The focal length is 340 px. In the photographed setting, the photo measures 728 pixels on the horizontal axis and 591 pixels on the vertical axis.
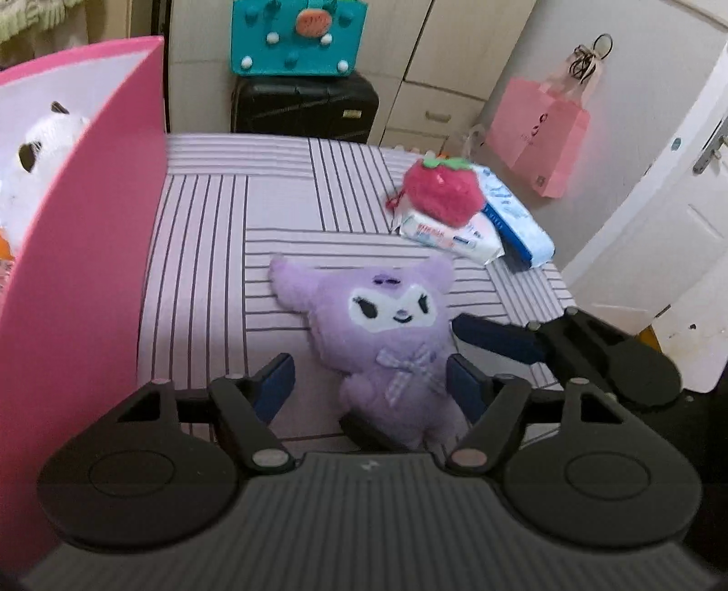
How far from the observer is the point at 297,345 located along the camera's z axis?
0.17 m

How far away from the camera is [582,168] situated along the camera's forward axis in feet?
2.24

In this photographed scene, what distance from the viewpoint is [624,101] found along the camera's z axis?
52.9cm

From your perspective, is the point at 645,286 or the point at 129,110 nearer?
the point at 129,110

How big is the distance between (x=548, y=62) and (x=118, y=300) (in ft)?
3.65

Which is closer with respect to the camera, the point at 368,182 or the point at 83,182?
the point at 83,182

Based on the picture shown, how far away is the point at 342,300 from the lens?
0.16 m

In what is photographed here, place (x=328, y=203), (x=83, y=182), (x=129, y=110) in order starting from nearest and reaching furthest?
(x=83, y=182) < (x=129, y=110) < (x=328, y=203)

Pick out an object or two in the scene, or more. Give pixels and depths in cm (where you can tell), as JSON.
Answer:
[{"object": "white plush toy", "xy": [39, 155]}, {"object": "white wipes pack", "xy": [448, 237], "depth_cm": 23.7}]

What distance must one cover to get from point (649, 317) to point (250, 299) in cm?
167.7

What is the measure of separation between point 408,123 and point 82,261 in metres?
1.11

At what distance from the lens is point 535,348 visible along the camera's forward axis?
15.1cm

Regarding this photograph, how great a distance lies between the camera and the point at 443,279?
0.616 feet

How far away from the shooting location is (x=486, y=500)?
0.04 m

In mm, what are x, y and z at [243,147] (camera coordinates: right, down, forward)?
(-105, -116, 261)

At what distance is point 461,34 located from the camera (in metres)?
0.78

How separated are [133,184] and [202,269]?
2.57 inches

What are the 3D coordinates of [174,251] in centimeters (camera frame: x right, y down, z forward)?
(-11.6, -1.9, 18.3)
